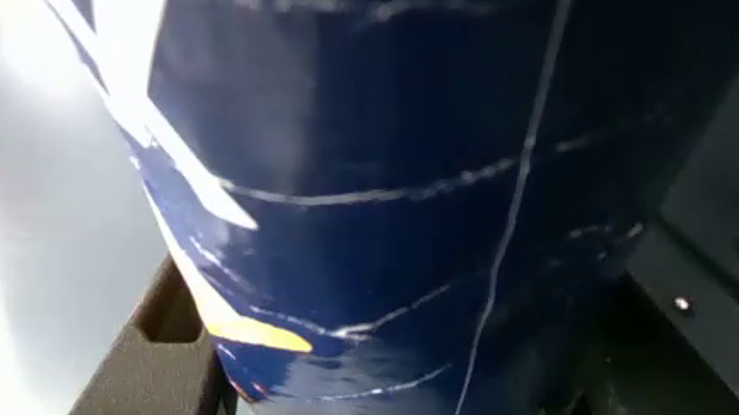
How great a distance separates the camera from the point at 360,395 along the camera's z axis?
7.7 cm

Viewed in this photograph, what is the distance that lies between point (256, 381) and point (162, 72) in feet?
0.174

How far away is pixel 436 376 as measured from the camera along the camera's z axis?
0.246 ft

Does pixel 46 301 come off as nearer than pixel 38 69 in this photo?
Yes

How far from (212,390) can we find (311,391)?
17 millimetres

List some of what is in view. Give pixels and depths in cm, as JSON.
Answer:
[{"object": "blue wall", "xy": [448, 142], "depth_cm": 4.5}]

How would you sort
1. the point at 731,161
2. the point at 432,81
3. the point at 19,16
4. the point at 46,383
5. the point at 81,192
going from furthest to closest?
the point at 19,16, the point at 81,192, the point at 46,383, the point at 731,161, the point at 432,81

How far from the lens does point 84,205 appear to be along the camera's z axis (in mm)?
240

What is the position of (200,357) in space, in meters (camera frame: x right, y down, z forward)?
(-0.027, 0.024, 0.087)

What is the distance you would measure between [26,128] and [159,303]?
9.02 inches

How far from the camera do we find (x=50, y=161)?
0.258m

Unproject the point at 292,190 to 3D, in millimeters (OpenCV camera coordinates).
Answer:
(-7, -2, 50)

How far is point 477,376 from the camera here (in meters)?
0.077

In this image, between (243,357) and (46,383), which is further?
(46,383)

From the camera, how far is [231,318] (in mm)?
70

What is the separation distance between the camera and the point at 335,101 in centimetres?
4.2

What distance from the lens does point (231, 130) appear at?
4.6 centimetres

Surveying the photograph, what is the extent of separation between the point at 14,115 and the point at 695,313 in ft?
1.011
